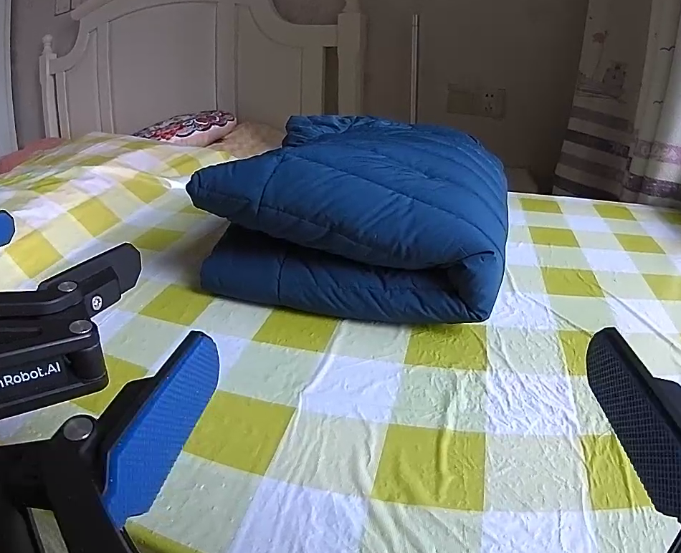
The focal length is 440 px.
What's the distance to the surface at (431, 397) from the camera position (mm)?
259 mm.

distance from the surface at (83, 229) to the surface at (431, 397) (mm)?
453 mm.

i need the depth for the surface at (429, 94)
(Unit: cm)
119.5 cm.

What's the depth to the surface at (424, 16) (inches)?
42.9 in.

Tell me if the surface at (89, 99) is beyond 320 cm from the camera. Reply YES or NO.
NO.

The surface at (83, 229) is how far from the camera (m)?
0.483 m.

